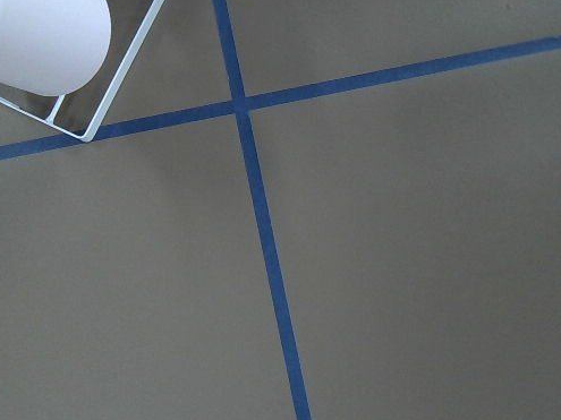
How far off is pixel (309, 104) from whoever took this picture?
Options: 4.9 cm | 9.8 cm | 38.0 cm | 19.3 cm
38.0 cm
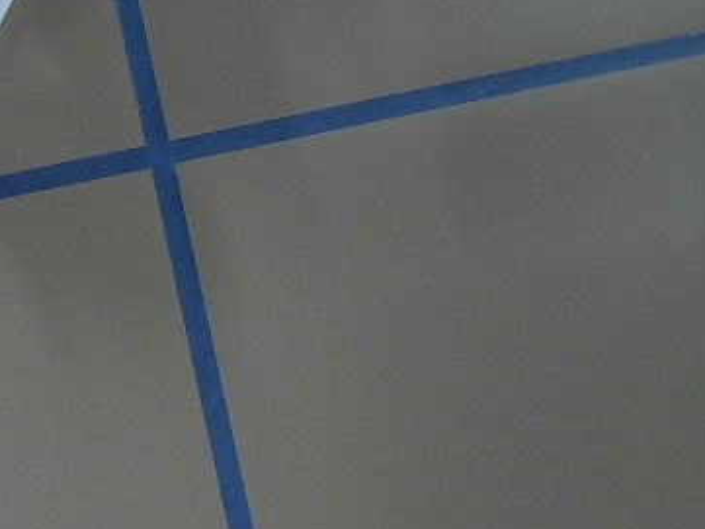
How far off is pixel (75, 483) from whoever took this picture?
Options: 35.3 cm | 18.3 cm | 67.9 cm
35.3 cm
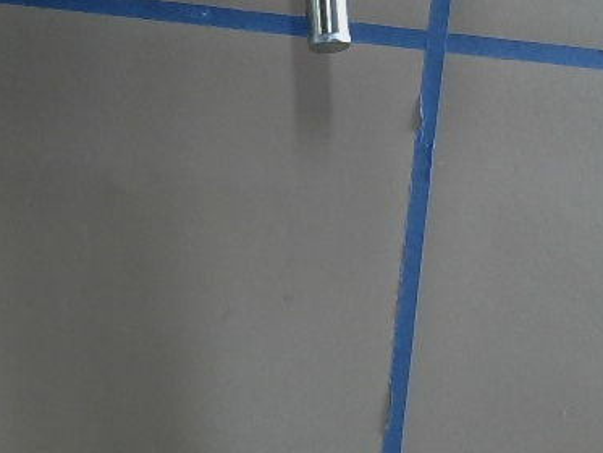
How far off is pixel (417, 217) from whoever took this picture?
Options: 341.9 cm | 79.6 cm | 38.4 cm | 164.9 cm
38.4 cm
